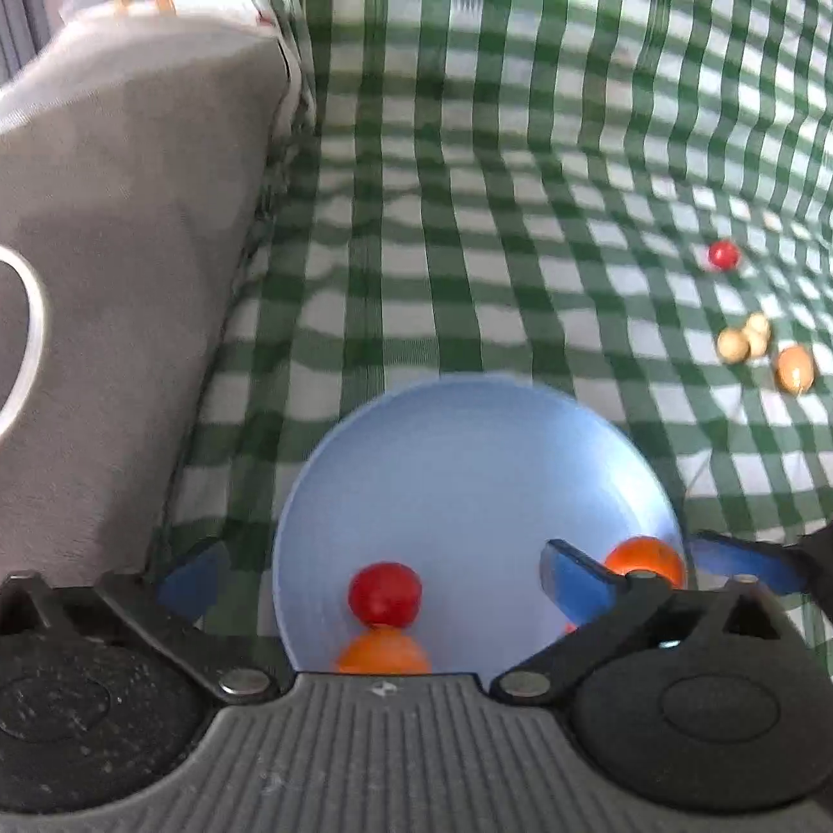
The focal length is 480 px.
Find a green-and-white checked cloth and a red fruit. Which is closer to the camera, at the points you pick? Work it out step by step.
Green-and-white checked cloth: at (516, 183), depth ≈ 39.0 cm
Red fruit: at (385, 594), depth ≈ 18.6 cm
Comparison: 18.6 < 39.0
Closer to the camera: red fruit
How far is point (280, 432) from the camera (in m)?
0.243
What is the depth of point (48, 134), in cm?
13.1
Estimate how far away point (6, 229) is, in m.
0.113
